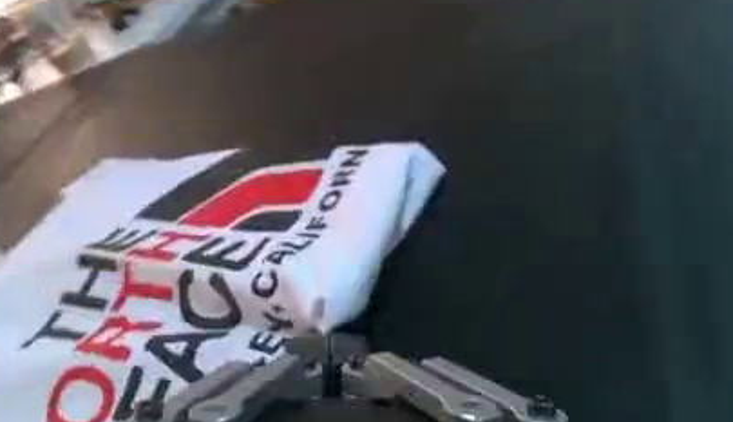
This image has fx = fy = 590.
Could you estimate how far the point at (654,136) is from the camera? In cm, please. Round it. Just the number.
24
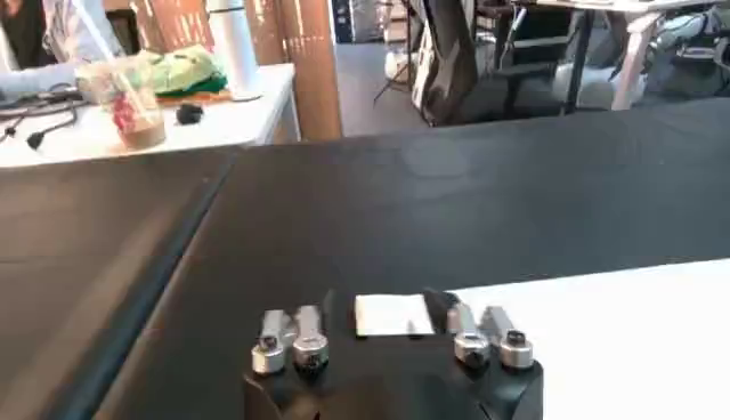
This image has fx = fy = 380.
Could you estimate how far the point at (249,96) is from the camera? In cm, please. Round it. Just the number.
75
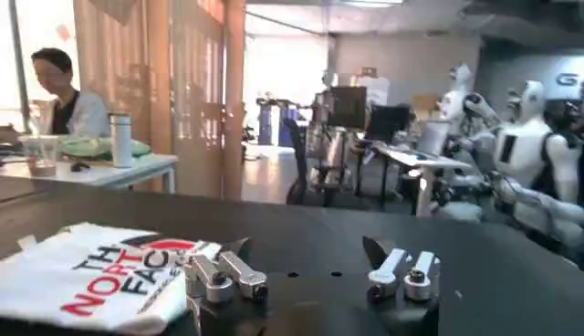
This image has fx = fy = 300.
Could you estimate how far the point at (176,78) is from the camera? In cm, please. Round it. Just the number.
227
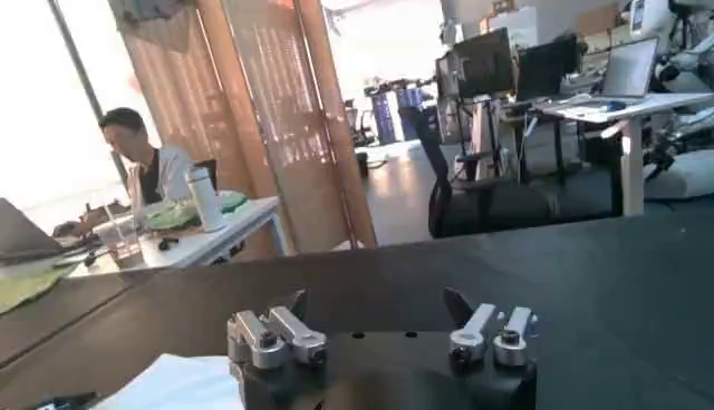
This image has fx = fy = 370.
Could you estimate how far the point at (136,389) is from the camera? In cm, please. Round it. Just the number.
43
